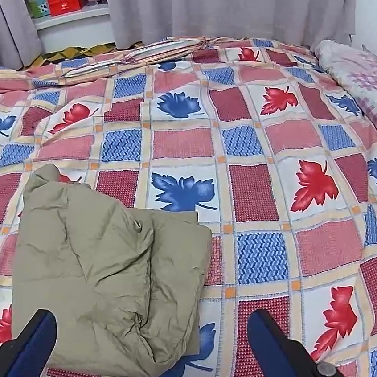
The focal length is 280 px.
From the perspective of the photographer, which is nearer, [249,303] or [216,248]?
[249,303]

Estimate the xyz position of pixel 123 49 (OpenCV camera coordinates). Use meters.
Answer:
(-0.246, -0.596, 1.027)

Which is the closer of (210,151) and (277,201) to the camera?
(277,201)

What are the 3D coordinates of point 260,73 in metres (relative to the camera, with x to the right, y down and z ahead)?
(0.244, -0.388, 0.842)

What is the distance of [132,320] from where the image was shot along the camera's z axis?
0.316m

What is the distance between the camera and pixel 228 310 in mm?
420

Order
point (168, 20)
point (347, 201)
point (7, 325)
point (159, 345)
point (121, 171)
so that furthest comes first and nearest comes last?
point (168, 20) → point (121, 171) → point (347, 201) → point (7, 325) → point (159, 345)

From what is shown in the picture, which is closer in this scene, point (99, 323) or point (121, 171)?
point (99, 323)

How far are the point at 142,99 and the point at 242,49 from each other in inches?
18.37

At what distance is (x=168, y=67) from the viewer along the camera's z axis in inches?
33.76

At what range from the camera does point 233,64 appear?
87.0 cm

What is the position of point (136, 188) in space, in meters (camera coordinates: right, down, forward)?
(-0.113, 0.000, 0.593)

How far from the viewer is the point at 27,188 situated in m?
0.461

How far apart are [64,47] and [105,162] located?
0.858 metres

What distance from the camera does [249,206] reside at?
55.8cm

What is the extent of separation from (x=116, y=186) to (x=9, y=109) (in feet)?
1.671

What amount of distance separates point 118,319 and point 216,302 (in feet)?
0.595

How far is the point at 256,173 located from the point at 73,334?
19.52 inches

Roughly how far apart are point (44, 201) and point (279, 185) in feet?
1.563

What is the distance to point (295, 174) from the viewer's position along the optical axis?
597 mm

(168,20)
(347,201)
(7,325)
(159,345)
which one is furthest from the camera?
(168,20)

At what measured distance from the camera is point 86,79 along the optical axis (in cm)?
82.8

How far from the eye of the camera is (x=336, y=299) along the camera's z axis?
16.11 inches
